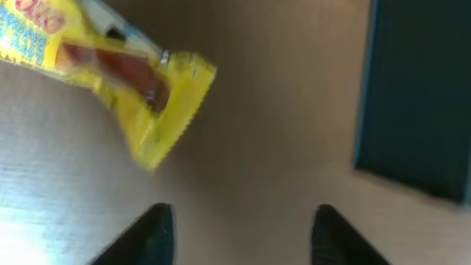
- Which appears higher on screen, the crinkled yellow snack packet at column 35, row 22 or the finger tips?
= The crinkled yellow snack packet at column 35, row 22.
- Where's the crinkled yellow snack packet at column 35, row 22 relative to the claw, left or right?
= left
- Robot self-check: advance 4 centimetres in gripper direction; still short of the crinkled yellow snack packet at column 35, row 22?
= Yes.
